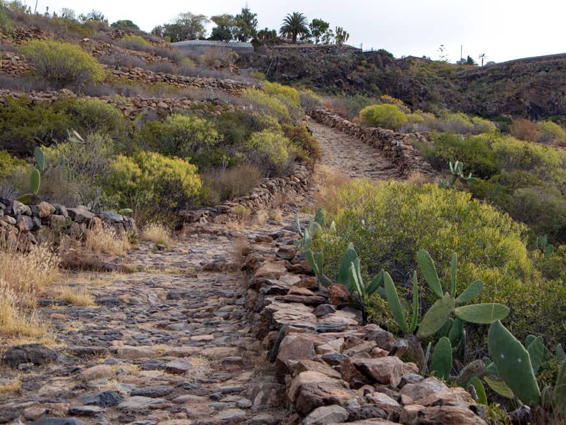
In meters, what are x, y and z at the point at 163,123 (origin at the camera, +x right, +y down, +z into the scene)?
(-3.26, -2.41, 13.93)

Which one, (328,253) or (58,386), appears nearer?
(58,386)

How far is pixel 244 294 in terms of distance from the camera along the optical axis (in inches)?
238

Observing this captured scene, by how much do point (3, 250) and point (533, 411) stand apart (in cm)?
555

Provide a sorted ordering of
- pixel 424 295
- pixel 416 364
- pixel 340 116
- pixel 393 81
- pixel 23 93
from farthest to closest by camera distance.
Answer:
pixel 393 81 > pixel 340 116 > pixel 23 93 > pixel 424 295 > pixel 416 364

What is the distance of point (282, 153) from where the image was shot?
47.1 ft

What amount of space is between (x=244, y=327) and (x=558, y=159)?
14560mm

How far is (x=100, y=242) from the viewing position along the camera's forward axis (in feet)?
24.9

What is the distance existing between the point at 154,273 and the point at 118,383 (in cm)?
375

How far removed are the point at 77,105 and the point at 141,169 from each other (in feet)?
13.6

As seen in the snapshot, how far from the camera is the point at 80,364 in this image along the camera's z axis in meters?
3.75

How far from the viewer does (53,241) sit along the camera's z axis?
279 inches

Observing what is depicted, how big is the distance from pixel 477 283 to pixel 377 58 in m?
45.6

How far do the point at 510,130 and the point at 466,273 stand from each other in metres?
24.7

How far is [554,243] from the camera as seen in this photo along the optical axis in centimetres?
1050

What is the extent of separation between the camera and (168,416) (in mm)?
2901

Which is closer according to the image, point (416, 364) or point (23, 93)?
point (416, 364)

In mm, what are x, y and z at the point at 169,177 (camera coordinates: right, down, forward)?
(-2260, -696, 10143)

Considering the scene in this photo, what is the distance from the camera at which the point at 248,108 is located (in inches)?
729

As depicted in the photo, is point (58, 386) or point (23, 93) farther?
point (23, 93)

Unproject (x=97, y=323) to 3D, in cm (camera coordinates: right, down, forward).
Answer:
(-172, 103, 474)

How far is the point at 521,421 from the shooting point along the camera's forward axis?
2966 millimetres

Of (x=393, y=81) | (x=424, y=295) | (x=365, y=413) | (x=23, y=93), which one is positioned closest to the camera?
(x=365, y=413)
